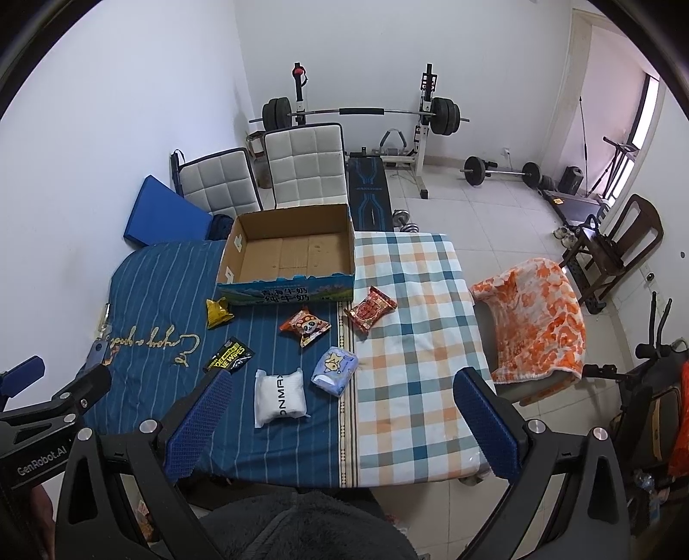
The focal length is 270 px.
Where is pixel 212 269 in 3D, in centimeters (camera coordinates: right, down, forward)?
(-36.7, -7.5, 70.5)

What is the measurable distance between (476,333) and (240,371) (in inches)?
22.00

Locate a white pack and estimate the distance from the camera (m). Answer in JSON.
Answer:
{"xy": [280, 397], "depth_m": 0.473}

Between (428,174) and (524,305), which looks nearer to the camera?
(524,305)

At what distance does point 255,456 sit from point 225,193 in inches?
42.82

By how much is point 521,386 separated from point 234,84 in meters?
2.253

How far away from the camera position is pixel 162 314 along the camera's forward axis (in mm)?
625

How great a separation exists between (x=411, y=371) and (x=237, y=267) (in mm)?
507

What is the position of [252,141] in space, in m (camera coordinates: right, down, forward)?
(-0.676, -1.192, 1.742)

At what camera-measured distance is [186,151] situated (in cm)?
102.1

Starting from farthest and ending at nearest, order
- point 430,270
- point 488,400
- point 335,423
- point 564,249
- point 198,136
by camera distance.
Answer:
point 564,249 → point 198,136 → point 430,270 → point 335,423 → point 488,400

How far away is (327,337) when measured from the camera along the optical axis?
0.592 metres

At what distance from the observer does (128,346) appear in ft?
1.862

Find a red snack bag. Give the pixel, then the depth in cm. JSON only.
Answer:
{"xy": [370, 309], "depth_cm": 60.2}

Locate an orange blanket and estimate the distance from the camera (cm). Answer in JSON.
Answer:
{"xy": [538, 319], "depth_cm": 56.0}

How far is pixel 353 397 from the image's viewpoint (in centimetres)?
51.7

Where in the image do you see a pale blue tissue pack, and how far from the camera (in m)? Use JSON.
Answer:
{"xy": [335, 371], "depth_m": 0.522}

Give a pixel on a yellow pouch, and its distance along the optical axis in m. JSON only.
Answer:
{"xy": [218, 313], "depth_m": 0.597}

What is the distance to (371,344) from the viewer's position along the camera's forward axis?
1.898 ft

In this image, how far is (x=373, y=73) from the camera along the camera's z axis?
142.7 centimetres

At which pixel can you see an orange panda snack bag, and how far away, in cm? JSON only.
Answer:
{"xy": [306, 325], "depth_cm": 56.7}

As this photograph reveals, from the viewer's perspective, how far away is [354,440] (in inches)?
18.37

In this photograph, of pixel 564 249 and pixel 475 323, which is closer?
pixel 475 323
